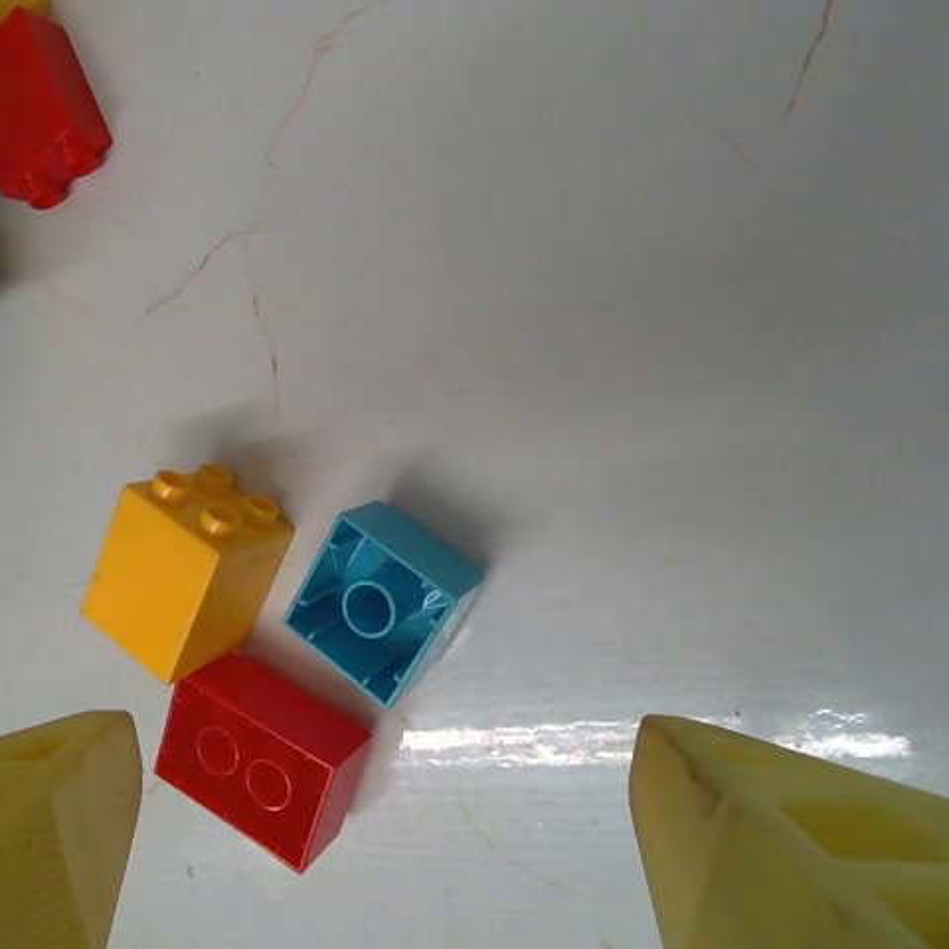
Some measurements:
Would shifting the small blue brick at (x=386, y=594) to the right, in the camera's view, reduce its clearance from the yellow brick at (x=192, y=552)?
1) yes
2) no
2
If I flick the red plastic brick at (x=254, y=750) sideways toward whichever left-or-right border of the image is farthest, does it go right or left?
1) right
2) left
1
If pixels are streamed from the bottom row upward, does the yellow brick at (x=192, y=552) arrive after the red plastic brick at (x=254, y=750)?
1) no
2) yes
2
With x counting up from the image's left edge, would assigning the yellow brick at (x=192, y=552)'s x to the small blue brick at (x=386, y=594) by mistake give an x that is too small or too large?
1) too small
2) too large
1
Starting a slow upward pan at the bottom of the picture, which would a viewer see before the other: the small blue brick at (x=386, y=594) or the red plastic brick at (x=254, y=750)?
1) the red plastic brick
2) the small blue brick
1
